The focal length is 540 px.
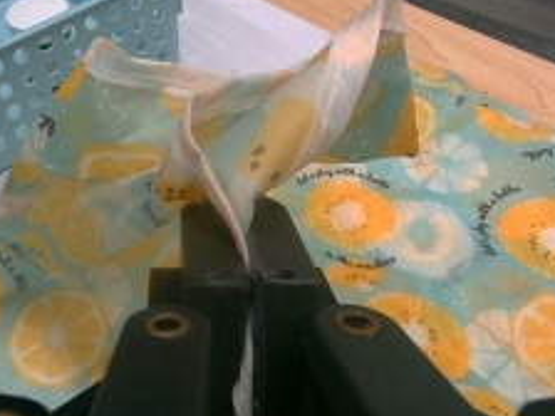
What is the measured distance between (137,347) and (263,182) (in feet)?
0.170

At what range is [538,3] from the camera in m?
1.616

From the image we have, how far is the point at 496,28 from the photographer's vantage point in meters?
1.550

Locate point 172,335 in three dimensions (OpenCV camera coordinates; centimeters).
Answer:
(-1.4, 1.7, 6.8)

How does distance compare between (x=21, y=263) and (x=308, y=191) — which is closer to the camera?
(x=21, y=263)

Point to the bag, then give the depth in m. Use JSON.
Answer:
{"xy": [239, 177], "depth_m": 0.107}

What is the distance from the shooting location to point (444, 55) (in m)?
0.422

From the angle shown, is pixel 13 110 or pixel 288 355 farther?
pixel 13 110

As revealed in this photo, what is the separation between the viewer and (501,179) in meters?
0.305

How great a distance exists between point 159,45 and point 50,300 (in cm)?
18.2

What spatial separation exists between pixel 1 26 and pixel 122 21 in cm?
17.4

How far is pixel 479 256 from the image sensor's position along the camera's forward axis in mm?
278

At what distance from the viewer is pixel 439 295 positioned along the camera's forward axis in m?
0.264

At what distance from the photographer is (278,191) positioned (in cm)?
29.7

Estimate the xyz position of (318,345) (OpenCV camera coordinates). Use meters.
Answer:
(0.005, 0.018, 0.072)

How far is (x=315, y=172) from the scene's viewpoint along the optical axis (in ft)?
1.009

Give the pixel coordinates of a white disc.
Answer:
(38, 11)

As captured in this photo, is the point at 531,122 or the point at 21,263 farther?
the point at 531,122

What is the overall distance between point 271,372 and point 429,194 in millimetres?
236
